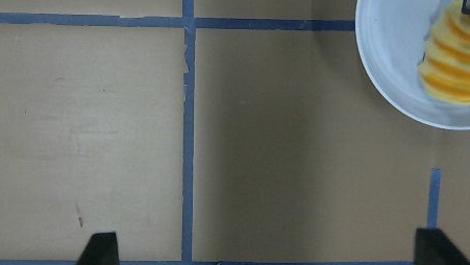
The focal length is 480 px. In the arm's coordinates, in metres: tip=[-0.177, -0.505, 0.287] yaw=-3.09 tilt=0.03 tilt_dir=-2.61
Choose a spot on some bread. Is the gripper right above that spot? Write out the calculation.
Bread: pixel (467, 59)
Going straight down, the gripper lands at: (232, 97)
Error right in the image ≈ 0.200 m
Error up in the image ≈ 0.035 m
Image right, in the arm's axes = (cos(yaw), sin(yaw)) = (cos(-3.09), sin(-3.09)) = (-0.999, -0.052)
Image up, in the arm's axes = (-sin(yaw), cos(yaw)) = (0.052, -0.999)
Move = error right * image right + error up * image up = 0.200 * (-0.999, -0.052) + 0.035 * (0.052, -0.999) = (-0.198, -0.045) m
Target = tip + move = (-0.177, -0.505) + (-0.198, -0.045) = (-0.375, -0.550) m
Length of the move = sqrt((-0.198)^2 + (-0.045)^2) = 0.203 m
Lined up (within 0.02 m)? 0.203 >= 0.02, so no
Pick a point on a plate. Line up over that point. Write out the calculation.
Plate: pixel (390, 22)
Going straight down, the gripper lands at: (232, 97)
Error right in the image ≈ 0.148 m
Error up in the image ≈ 0.067 m
Image right, in the arm's axes = (cos(yaw), sin(yaw)) = (cos(-3.09), sin(-3.09)) = (-0.999, -0.052)
Image up, in the arm's axes = (-sin(yaw), cos(yaw)) = (0.052, -0.999)
Move = error right * image right + error up * image up = 0.148 * (-0.999, -0.052) + 0.067 * (0.052, -0.999) = (-0.144, -0.075) m
Target = tip + move = (-0.177, -0.505) + (-0.144, -0.075) = (-0.321, -0.580) m
Length of the move = sqrt((-0.144)^2 + (-0.075)^2) = 0.162 m
Lined up before the move (within 0.02 m)? 0.162 >= 0.02, so no
